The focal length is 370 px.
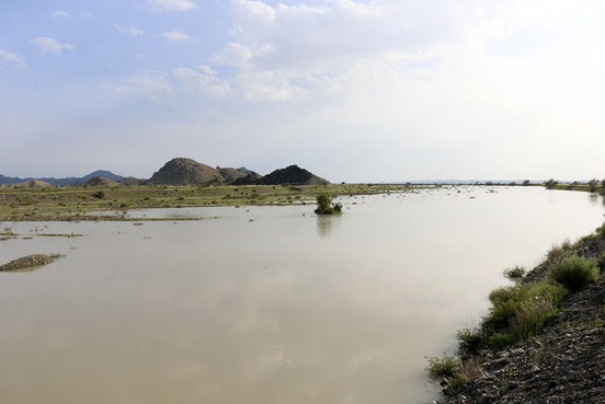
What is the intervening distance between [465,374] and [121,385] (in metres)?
8.81

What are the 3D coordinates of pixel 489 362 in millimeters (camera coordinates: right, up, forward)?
(4713, -4077, 9501)

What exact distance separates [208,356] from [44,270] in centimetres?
1787

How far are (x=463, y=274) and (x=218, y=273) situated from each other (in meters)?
13.6

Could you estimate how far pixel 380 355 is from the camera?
1125 centimetres

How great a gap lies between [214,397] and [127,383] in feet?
8.43

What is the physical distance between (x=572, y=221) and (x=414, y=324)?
122 feet

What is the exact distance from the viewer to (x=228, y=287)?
18.7 metres

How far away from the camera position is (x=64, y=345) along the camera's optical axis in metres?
12.4

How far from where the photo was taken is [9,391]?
9.70 meters

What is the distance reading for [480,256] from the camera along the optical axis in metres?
24.5

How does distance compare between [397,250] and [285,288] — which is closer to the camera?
[285,288]

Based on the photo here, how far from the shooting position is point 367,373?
10.2 m

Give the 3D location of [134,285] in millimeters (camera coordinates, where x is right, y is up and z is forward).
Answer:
(-8908, -4427, 19544)

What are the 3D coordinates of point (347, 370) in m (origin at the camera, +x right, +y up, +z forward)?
(1.26, -4.70, 10.38)

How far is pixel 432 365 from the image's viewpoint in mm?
10342

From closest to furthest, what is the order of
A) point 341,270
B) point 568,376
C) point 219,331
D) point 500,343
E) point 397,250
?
point 568,376 < point 500,343 < point 219,331 < point 341,270 < point 397,250

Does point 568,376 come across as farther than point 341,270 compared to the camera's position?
No

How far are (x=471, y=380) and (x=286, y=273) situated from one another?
13.5 m

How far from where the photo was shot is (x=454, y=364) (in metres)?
10.0

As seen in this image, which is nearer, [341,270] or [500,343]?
[500,343]

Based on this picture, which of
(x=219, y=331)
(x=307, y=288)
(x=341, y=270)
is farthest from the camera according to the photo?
(x=341, y=270)

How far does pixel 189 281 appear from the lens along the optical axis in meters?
20.0
